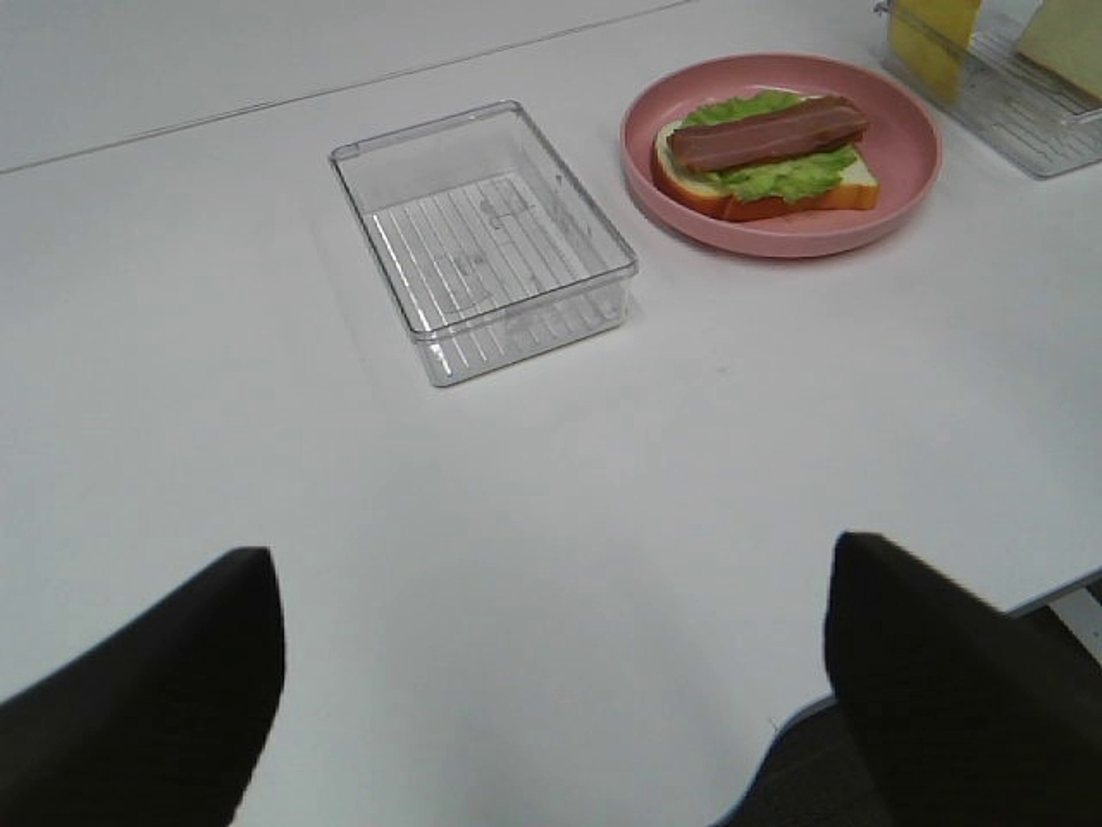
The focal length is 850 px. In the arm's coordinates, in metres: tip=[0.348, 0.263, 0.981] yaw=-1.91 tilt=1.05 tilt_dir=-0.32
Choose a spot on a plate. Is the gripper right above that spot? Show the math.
Plate: at (786, 233)
Spot straight below the gripper: below the image
Offset right in the image ≈ 0.141 m
Offset up in the image ≈ 0.337 m
Image right, in the arm's axes = (cos(yaw), sin(yaw)) = (cos(-1.91), sin(-1.91)) = (-0.333, -0.943)
Image up, in the arm's axes = (-sin(yaw), cos(yaw)) = (0.943, -0.333)
Move = offset right × image right + offset up × image up = 0.141 × (-0.333, -0.943) + 0.337 × (0.943, -0.333) = (0.271, -0.245) m
Target = tip + move = (0.348, 0.263) + (0.271, -0.245) = (0.619, 0.018) m
Length of the move = √(0.271² + (-0.245)²) = 0.365 m
Lined up (within 0.02 m)? 0.365 ≥ 0.02, so no
